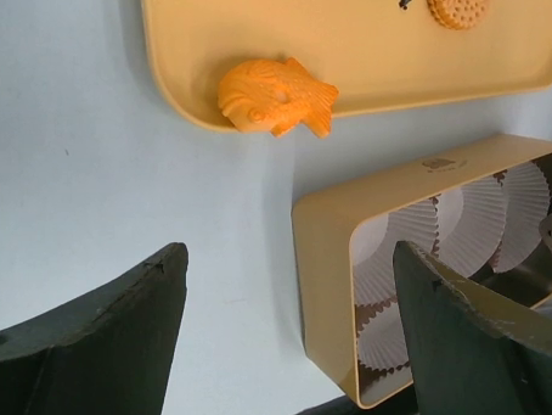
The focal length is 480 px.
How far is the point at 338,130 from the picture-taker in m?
0.260

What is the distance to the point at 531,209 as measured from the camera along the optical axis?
333 millimetres

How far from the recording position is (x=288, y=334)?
0.283 m

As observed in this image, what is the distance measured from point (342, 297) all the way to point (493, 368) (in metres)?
0.164

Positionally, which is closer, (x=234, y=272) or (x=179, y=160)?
(x=179, y=160)

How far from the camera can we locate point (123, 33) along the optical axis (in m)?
0.192

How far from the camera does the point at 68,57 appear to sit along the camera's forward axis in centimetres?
18.5

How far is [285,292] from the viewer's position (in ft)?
0.895

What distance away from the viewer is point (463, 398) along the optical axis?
88 mm

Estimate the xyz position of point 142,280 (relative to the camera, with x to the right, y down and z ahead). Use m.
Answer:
(-0.031, 0.017, 0.112)

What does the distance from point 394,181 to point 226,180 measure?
95 millimetres

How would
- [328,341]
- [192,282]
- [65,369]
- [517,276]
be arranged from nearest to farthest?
[65,369], [192,282], [328,341], [517,276]

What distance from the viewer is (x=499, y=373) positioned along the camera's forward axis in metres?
0.072

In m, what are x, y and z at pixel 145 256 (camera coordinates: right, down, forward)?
(-0.061, 0.023, 0.224)

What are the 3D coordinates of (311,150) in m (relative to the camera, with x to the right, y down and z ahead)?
(0.019, -0.031, 0.255)

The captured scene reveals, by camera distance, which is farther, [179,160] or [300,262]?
[300,262]

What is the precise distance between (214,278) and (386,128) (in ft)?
0.429

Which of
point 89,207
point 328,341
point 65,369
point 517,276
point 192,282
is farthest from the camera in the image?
point 517,276

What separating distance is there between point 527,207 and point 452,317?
11.20 inches

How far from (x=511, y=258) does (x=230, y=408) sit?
22.0 cm

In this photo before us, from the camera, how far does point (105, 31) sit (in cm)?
18.9

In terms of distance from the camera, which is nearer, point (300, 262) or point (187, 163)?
point (187, 163)

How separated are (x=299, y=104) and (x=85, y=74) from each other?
0.090m
